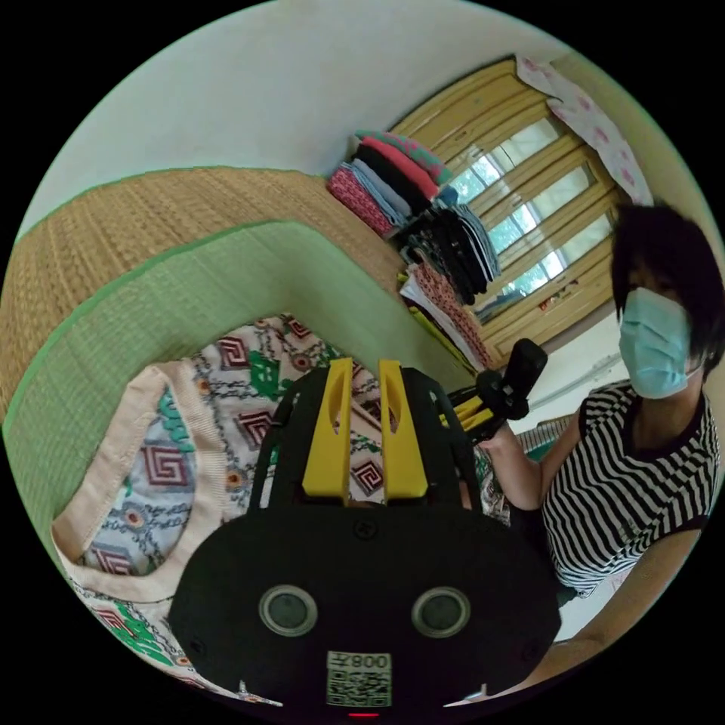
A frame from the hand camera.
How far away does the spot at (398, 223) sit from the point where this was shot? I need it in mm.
857 mm

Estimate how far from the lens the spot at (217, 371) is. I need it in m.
0.215 m

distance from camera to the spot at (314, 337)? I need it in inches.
13.4 in

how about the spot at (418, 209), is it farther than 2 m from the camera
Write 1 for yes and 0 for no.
0

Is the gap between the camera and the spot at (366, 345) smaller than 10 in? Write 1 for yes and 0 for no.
0

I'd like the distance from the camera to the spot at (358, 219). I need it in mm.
840 mm

